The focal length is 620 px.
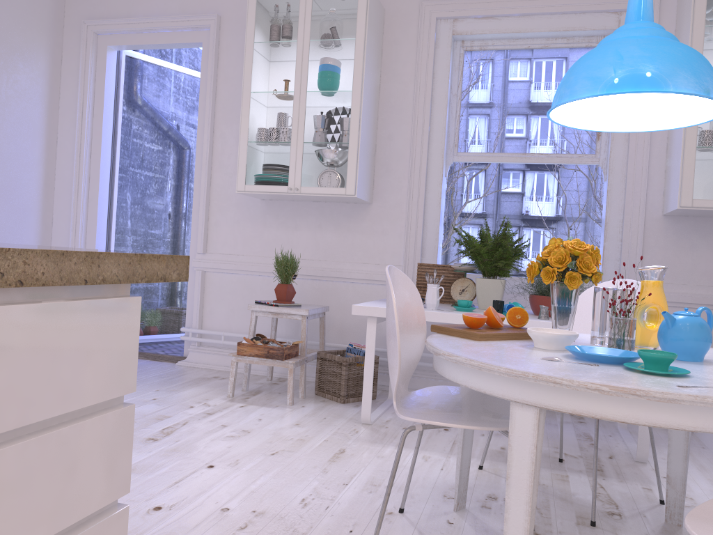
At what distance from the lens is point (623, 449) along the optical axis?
10.0 feet

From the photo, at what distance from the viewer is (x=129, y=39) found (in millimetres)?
4757

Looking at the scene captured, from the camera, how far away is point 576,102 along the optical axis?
7.69 ft

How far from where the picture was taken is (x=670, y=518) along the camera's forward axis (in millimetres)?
2163

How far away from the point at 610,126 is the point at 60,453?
2245mm

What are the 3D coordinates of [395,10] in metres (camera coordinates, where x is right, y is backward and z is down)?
(0.26, -4.14, -1.72)

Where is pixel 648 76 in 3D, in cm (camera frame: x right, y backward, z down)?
(89, -187, -58)

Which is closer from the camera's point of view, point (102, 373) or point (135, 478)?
point (102, 373)

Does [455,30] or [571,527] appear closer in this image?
[571,527]

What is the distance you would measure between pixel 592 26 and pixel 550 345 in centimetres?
284

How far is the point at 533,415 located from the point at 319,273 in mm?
2953

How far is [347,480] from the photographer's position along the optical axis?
2385mm

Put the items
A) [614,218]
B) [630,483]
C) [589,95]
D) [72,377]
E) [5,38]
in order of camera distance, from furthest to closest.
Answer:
[5,38], [614,218], [630,483], [589,95], [72,377]

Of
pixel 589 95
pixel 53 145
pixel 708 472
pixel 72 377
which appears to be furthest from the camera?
pixel 53 145

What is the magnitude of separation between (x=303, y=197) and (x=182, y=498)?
232 cm

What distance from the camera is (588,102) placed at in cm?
236

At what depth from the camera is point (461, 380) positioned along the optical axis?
5.14ft

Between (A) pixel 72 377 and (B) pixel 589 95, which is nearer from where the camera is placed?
(A) pixel 72 377

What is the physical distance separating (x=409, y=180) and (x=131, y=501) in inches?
106

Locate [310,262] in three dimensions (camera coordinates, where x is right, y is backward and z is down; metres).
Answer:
(-0.32, -4.29, -0.03)

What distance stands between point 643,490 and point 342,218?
8.14ft

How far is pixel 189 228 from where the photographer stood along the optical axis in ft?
18.3

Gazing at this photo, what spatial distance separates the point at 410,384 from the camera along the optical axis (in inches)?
161
